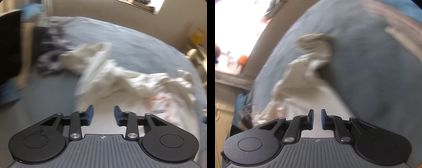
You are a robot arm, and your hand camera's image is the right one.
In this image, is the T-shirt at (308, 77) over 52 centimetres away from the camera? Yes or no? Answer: No.
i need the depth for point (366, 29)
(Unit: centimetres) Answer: 19 centimetres.
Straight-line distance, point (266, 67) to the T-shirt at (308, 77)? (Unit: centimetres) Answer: 56 centimetres.
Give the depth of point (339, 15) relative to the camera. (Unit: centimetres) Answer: 27 centimetres.
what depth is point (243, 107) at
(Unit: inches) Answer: 26 inches.
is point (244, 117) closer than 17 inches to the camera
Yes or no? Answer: No.
